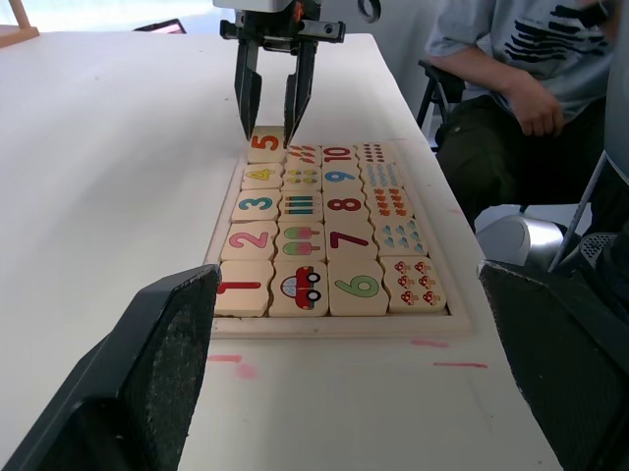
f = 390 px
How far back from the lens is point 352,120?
About 38.3 cm from the camera.

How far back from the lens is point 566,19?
About 77.3 cm from the camera.

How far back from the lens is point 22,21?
About 66.5 cm from the camera.

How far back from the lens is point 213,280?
About 10.1 cm from the camera.

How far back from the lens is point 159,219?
About 24.5 cm from the camera.

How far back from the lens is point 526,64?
About 84.2 cm from the camera.

